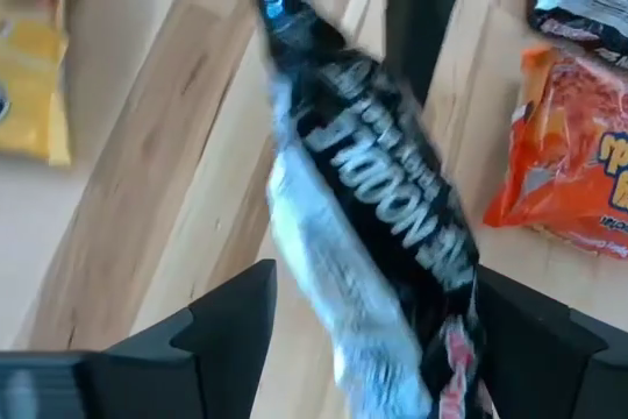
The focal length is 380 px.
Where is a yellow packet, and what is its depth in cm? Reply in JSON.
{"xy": [14, 42], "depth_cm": 15.9}
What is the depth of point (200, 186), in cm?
19.1
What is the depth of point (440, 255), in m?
0.081
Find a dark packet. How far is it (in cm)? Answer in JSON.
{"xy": [376, 243], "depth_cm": 7.9}
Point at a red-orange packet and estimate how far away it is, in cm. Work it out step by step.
Pixel: (606, 140)
Edge pixels: (583, 248), (624, 80)
Apparent size = sqrt((624 - 583)**2 + (248 - 80)**2) = 173 px
Physical size ~ 10.2 cm
Distance from the camera = focal length * physical size / apparent size = 380 * 10.2 / 173 = 22.4 cm
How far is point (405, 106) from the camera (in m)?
0.082
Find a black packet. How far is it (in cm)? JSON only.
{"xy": [378, 182], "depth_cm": 7.8}
